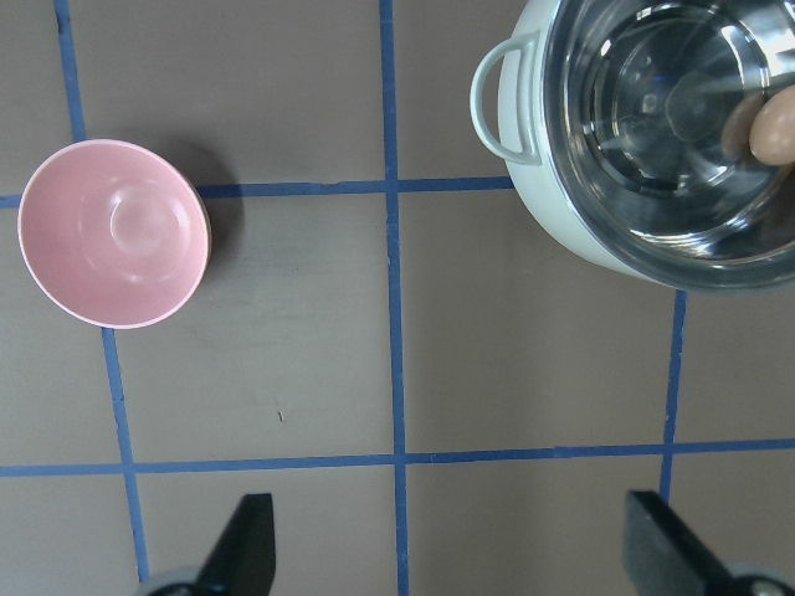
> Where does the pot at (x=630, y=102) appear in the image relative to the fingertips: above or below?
above
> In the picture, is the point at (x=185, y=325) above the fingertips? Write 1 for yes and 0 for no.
1
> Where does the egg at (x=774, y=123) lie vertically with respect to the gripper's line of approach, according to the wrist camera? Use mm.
151 up
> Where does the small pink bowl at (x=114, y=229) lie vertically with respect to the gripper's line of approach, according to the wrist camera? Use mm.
82 up
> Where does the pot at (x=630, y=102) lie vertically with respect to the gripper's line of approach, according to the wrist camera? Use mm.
170 up
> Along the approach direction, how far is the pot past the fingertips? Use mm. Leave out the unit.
261
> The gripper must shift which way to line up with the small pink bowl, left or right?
left
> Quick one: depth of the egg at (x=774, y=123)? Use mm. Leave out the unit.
381
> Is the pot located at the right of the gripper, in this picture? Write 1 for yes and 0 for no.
1
